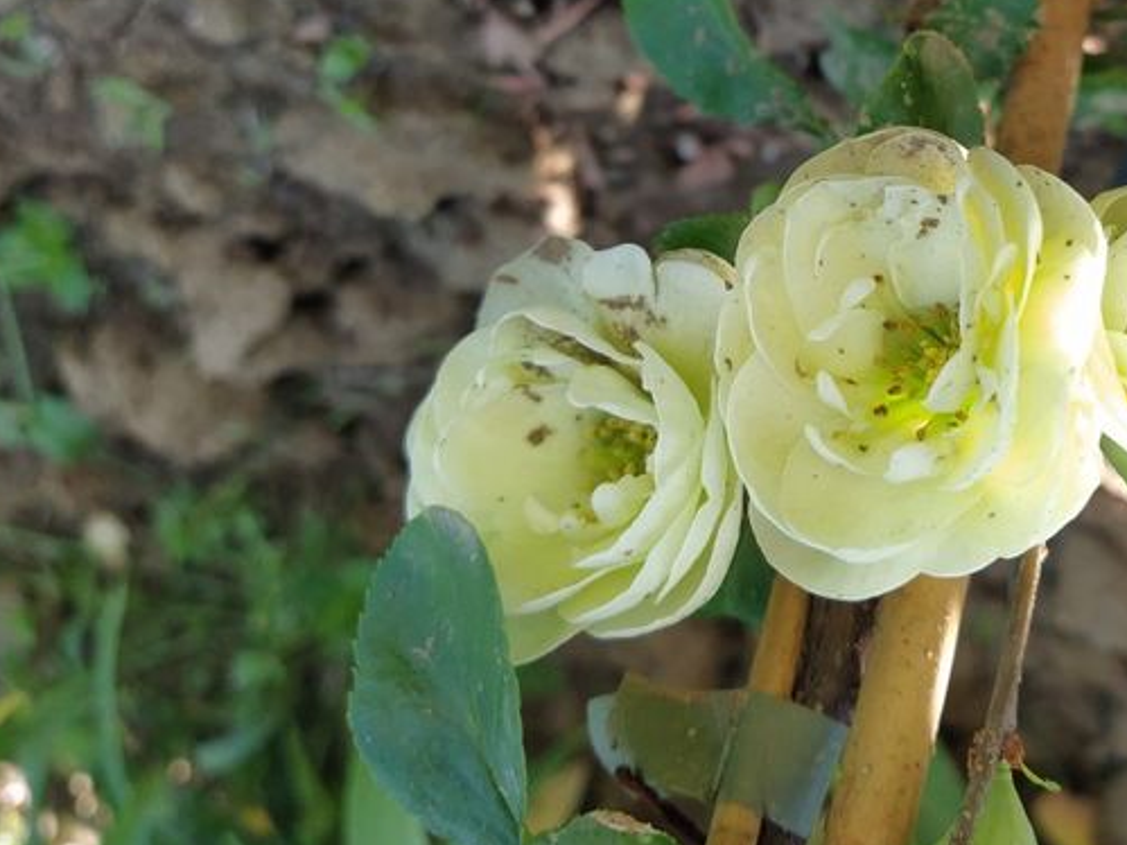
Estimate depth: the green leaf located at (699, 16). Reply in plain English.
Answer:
The z-distance from the camera to the green leaf located at (699, 16) is 28 centimeters.
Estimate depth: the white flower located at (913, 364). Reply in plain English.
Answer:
The z-distance from the camera to the white flower located at (913, 364) is 23 centimeters.
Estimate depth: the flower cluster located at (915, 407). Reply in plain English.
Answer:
The z-distance from the camera to the flower cluster located at (915, 407) is 22 centimeters.
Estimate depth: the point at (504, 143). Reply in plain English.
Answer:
The z-distance from the camera to the point at (504, 143) is 36 centimeters.
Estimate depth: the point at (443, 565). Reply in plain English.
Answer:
The z-distance from the camera to the point at (443, 565) is 22 centimeters.
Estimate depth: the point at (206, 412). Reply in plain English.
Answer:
The z-distance from the camera to the point at (206, 412) is 39 centimeters.
